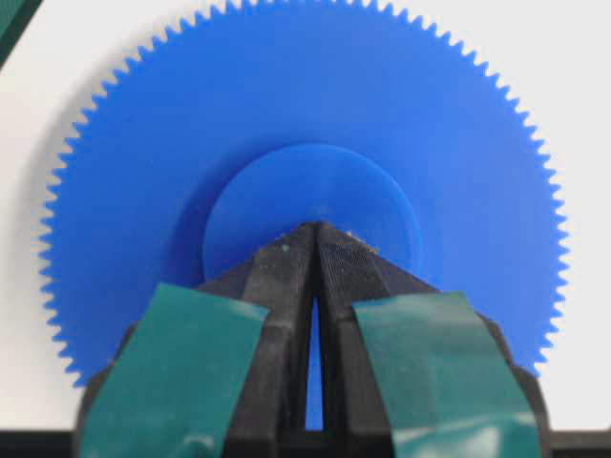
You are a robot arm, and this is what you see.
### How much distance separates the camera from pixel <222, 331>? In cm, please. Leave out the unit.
8.0

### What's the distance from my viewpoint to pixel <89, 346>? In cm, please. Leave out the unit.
16.0

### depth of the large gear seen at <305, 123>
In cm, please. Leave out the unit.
15.9

